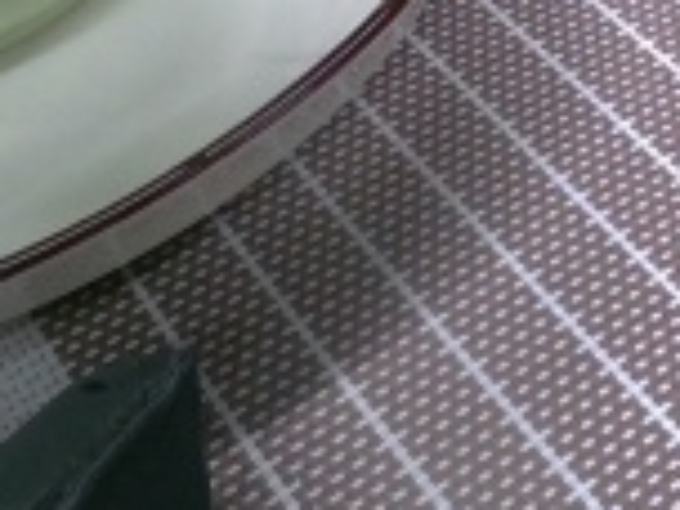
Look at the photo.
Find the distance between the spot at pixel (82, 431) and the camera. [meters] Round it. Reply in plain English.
0.08 metres or so.
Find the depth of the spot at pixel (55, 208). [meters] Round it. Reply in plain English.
About 0.12 metres from the camera.
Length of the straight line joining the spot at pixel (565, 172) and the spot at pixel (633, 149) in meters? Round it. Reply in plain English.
Estimated: 0.01 metres.
